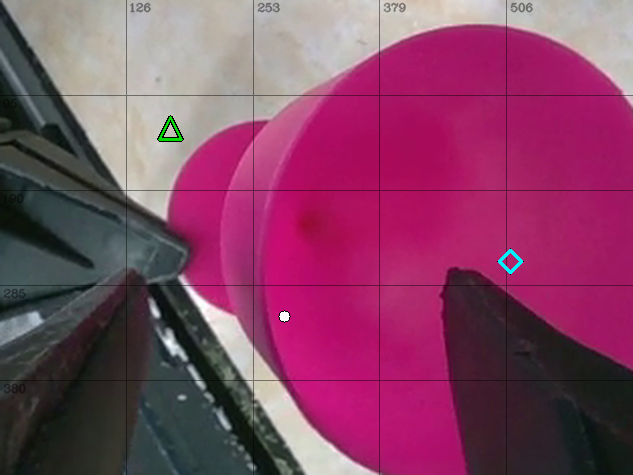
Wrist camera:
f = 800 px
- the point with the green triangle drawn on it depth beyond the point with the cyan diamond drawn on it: 37.9cm
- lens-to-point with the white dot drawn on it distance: 13.6cm
